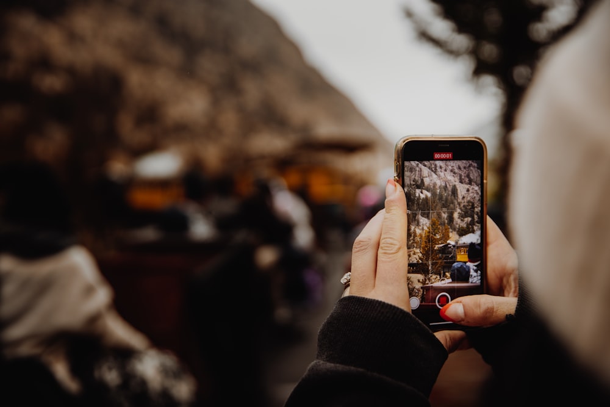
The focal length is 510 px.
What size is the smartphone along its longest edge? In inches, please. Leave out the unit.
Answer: 5.8
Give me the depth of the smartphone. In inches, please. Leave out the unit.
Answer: 15.3
